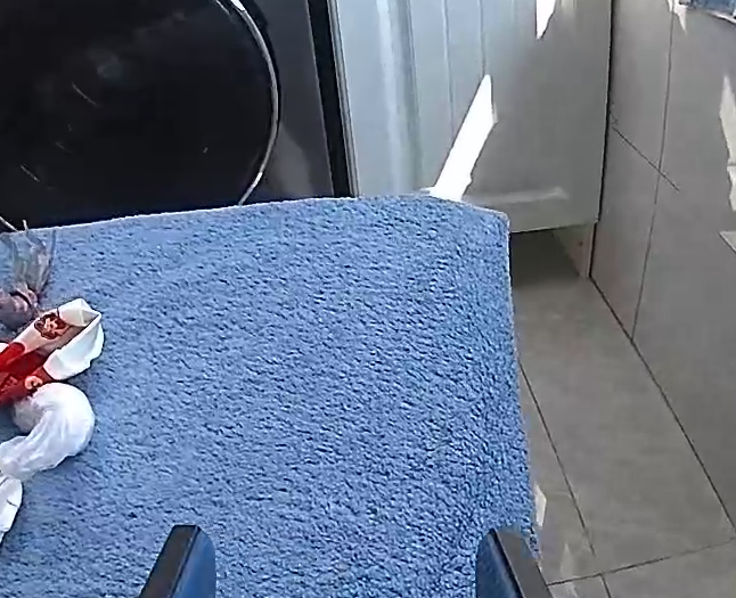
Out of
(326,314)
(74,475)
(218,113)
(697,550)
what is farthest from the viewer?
(218,113)

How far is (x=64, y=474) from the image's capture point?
1.077ft

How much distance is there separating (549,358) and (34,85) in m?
0.85

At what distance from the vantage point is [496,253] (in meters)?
0.46

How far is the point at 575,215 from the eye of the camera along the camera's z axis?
114.0 cm

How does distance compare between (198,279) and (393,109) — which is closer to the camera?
(198,279)

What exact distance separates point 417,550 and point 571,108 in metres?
0.89

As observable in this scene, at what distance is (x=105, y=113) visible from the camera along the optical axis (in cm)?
88.2

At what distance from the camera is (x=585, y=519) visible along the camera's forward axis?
2.687 feet

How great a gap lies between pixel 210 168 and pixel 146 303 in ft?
1.82

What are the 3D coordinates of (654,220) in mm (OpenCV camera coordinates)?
(409, -118, 944)

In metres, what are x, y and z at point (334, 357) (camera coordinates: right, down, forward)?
(-0.018, 0.032, 0.381)

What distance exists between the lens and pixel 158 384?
0.38 m

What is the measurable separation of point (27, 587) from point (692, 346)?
0.84m

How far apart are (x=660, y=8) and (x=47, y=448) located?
0.85 metres

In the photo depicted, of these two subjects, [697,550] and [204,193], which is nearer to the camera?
[697,550]

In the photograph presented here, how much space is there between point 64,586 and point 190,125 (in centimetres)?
74.2

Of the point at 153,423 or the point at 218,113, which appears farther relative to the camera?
the point at 218,113

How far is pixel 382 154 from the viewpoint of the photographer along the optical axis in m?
1.03

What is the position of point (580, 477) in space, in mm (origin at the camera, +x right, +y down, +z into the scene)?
(282, 232, 876)

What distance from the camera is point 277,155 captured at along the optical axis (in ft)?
3.20

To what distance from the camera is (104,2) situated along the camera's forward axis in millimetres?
795

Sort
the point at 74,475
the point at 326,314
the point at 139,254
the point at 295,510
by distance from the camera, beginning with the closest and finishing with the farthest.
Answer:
the point at 295,510 → the point at 74,475 → the point at 326,314 → the point at 139,254
